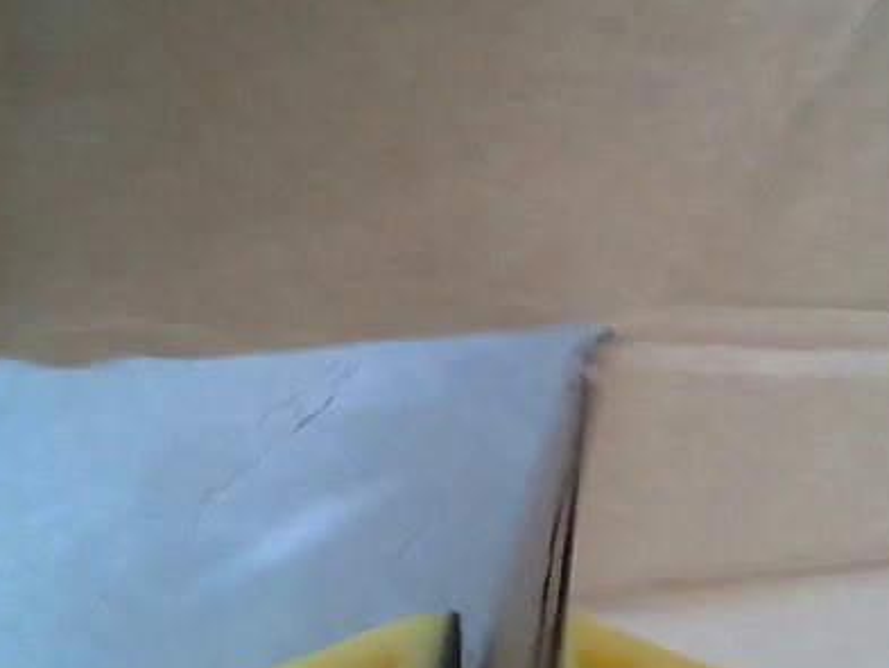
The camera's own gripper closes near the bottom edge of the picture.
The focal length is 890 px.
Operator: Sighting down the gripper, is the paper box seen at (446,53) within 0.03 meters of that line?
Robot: No.
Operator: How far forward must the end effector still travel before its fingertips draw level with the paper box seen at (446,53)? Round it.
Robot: ~5 inches.
